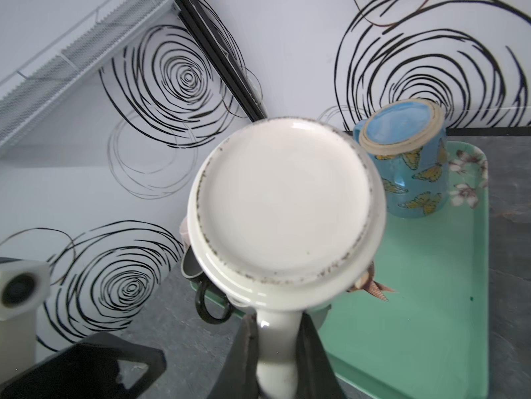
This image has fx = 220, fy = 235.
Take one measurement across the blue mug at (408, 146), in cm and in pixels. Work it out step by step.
Physical span ~ 13.4 cm
Edges: (389, 105), (437, 209)
Span in pixels = sqrt((437 - 389)**2 + (209 - 105)**2) = 115 px
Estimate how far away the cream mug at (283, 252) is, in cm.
7.8
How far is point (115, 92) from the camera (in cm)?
47.0
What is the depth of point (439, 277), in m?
0.241
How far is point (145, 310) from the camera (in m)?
0.498
